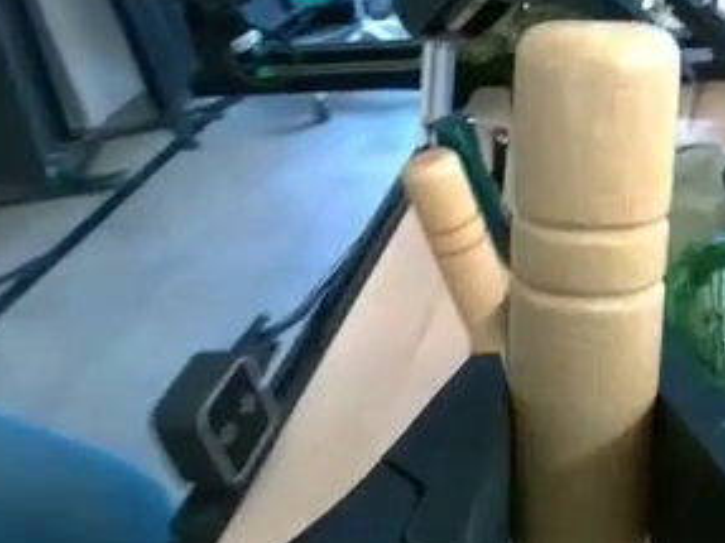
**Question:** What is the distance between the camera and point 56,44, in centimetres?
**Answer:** 275.6 cm

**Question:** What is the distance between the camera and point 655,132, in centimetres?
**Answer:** 7.9 cm

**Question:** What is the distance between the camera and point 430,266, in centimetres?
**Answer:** 50.5 cm

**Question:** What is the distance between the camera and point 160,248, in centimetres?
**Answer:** 228.1 cm

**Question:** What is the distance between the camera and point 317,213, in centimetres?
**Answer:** 225.0 cm

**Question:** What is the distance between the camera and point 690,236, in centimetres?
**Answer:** 25.3 cm

